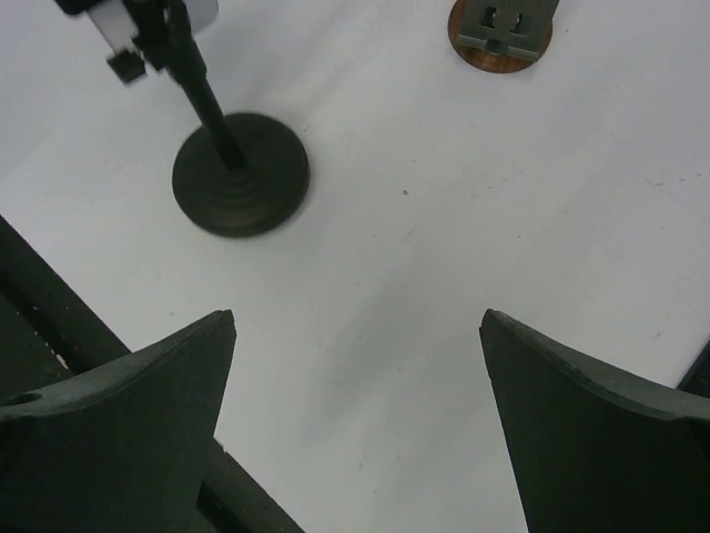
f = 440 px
How far from the camera would you say the surface at x=290, y=16 is (millimetres)? -> About 406 mm
How far does the surface at x=79, y=137 lie from the point of view of this shot (millimetres)? -> About 388 mm
I want to know how far the surface at x=455, y=133 is from the surface at x=412, y=320. (Unit: millimetres) -> About 167 mm
i need the depth for the surface at x=121, y=281
(Unit: millimetres) -> About 360 mm
What is the depth value of the surface at x=244, y=248 (millimetres)? -> About 362 mm
The surface at x=412, y=320 is how far from the camera (millimetres)? -> About 345 mm
Camera distance of the surface at x=600, y=159 (millimetres)? -> About 368 mm
